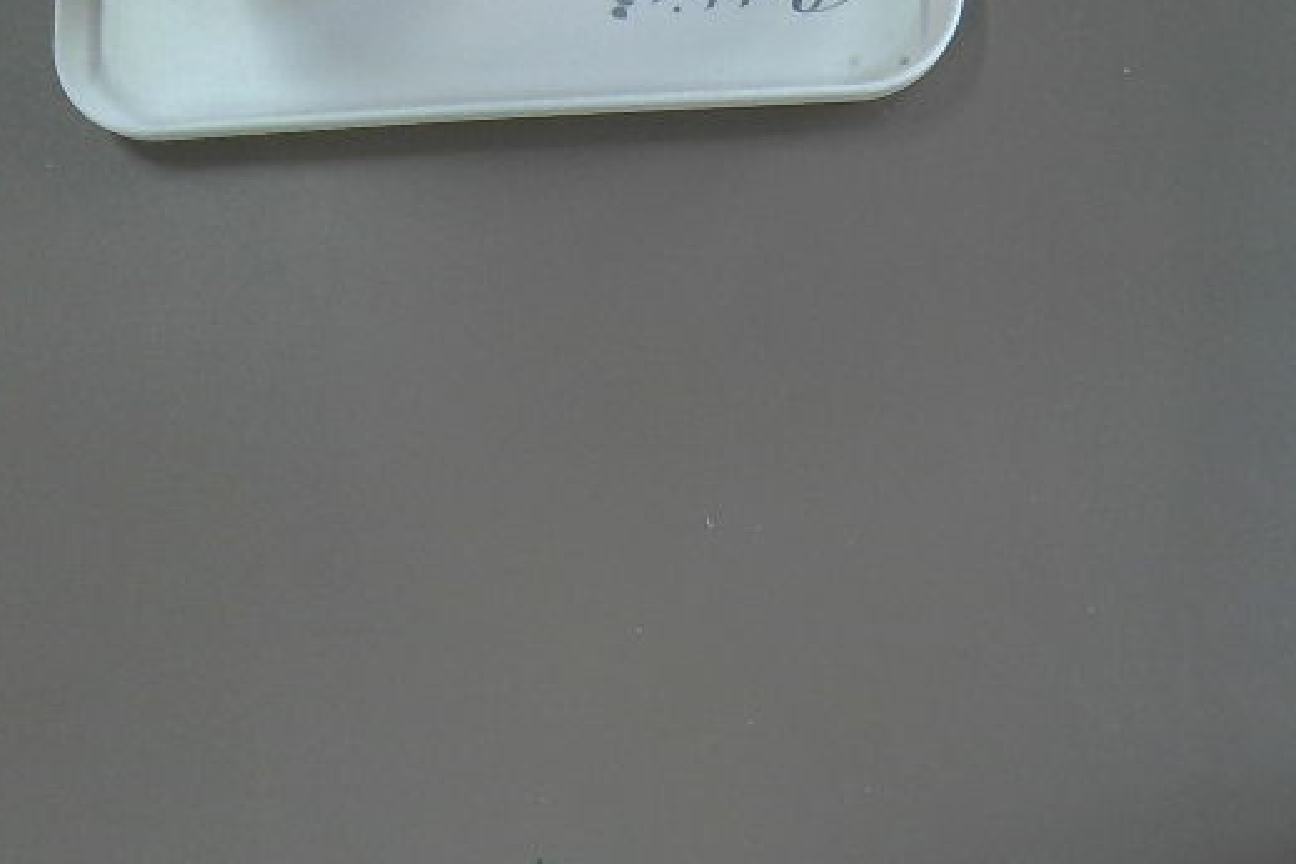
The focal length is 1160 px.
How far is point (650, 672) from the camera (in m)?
0.376
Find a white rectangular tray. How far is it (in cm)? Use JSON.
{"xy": [518, 78], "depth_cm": 39.2}
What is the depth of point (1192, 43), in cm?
38.3
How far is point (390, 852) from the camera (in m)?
0.376
